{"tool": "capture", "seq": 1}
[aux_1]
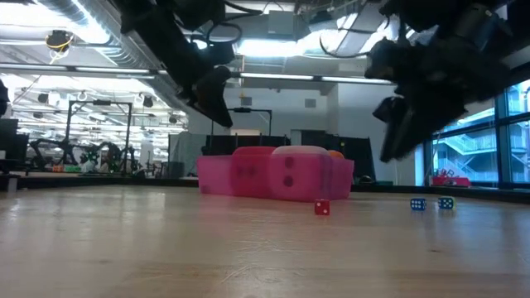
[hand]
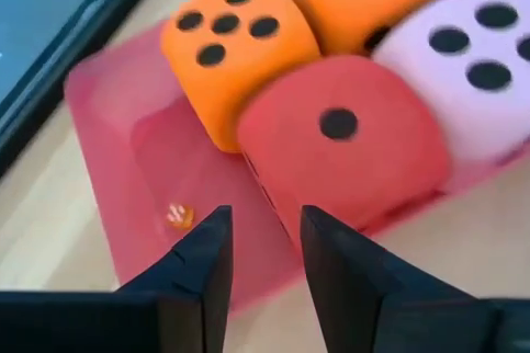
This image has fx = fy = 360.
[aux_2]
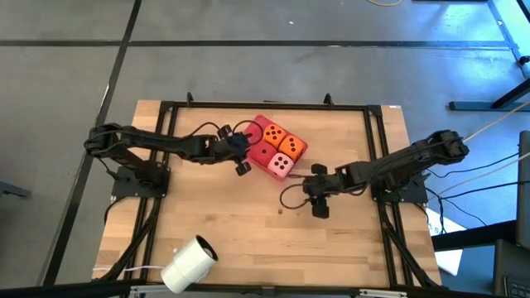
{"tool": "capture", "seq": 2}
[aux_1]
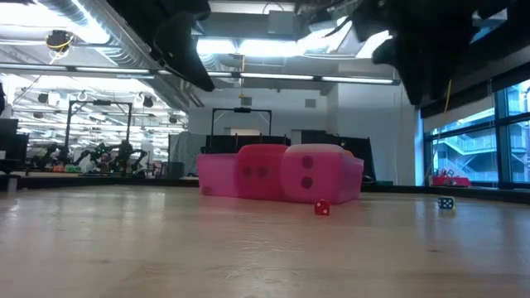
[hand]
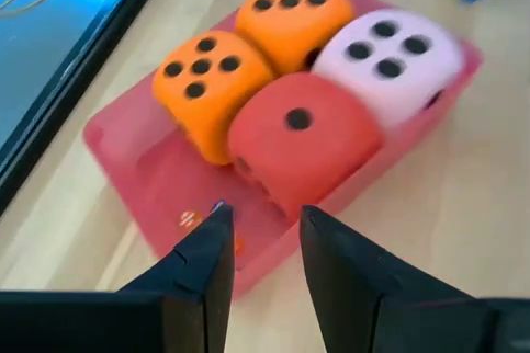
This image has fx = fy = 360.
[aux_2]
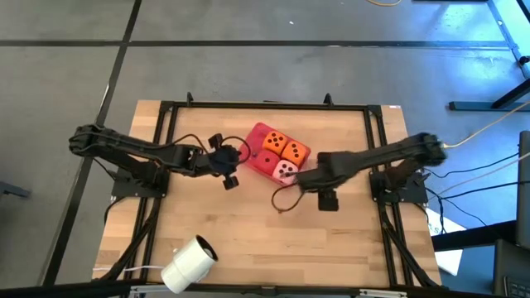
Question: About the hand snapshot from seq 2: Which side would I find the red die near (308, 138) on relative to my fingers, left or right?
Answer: Right

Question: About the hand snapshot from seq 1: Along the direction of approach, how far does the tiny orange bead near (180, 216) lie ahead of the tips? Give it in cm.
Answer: Approximately 12.4cm

